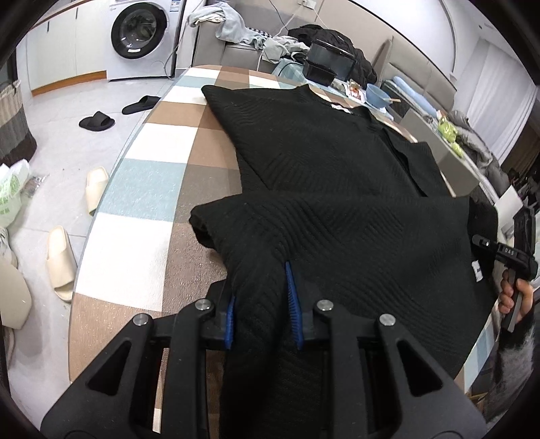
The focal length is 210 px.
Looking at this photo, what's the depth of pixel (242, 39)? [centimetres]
108.1 centimetres, roughly.
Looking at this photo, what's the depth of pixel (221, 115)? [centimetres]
22.8 centimetres, roughly.
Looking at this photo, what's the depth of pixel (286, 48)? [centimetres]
108.1 centimetres, roughly.
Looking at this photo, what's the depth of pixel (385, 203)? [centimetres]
18.7 centimetres, roughly.
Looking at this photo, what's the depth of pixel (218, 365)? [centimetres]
9.4 centimetres, roughly.
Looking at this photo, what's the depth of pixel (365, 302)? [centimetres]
13.4 centimetres, roughly.
